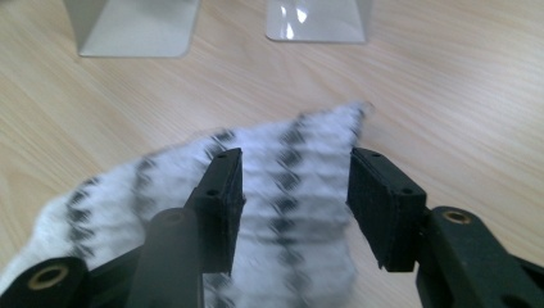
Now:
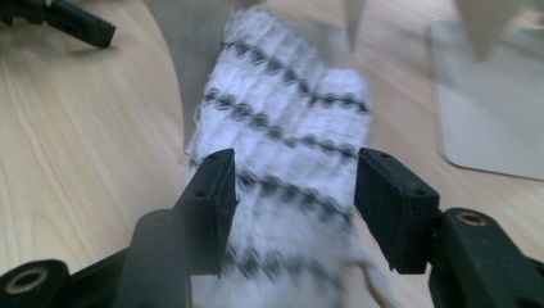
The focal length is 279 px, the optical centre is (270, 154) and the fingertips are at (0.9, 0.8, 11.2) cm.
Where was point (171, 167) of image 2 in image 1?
[69, 66]
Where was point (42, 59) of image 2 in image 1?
out of view
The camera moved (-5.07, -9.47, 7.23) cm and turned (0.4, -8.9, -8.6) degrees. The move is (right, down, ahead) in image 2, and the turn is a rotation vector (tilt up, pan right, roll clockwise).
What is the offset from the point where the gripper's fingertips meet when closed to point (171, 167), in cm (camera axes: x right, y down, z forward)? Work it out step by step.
Match in image 1: (69, 66)
Lens distortion: small
Without the rotation = (69, 66) rotated by (-0.4, 8.9, 8.6) degrees = (142, 52)
Disparity in y = 52 - 167 = -115 px
Pixels from centre = 52 - 154 = -102 px
Depth = (focal length * move down - pixels from centre * move ahead) / disparity = (279 * (-9.47) - (-102) * 7.23) / (-115) = (-2642.13 - (-737.46)) / (-115) = -1904.67 / (-115) = 16.6 cm
Right of the camera = (x - centre x) * depth / focal length = (171 - 270) * 16.6 / 279 = -5.9 cm
Down from the camera = (y - centre y) * depth / focal length = (167 - 154) * 16.6 / 279 = 0.8 cm
Offset = (right, down, depth) - fingertips = (-5.9, 0.8, 16.6) - (0.9, 0.8, 11.2) = (-6.8, 0.0, 5.4) cm
Between the fingers? no
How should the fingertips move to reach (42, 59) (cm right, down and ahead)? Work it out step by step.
Match in image 1: out of view, so can't triangulate
Depth by eye ~ 22.0 cm
Right of the camera ~ -18.1 cm
Down from the camera ~ -7.6 cm
Offset = (right, down, depth) - fingertips = (-18.1, -7.6, 22.0) - (0.9, 0.8, 11.2) = (-19.0, -8.4, 10.8) cm
Between the fingers? no
